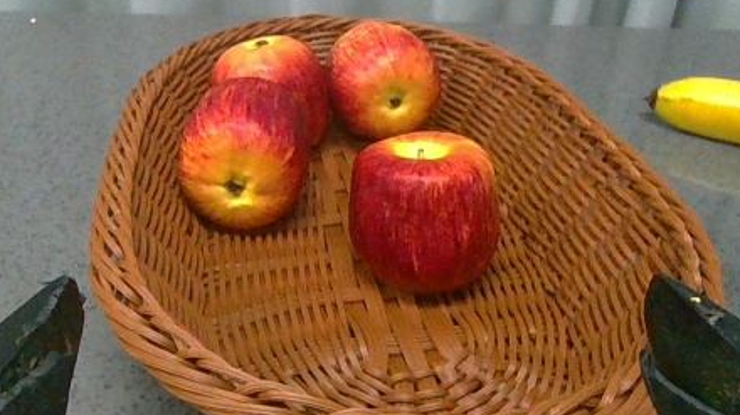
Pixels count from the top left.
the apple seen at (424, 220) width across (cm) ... 6.2
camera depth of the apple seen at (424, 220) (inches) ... 10.5
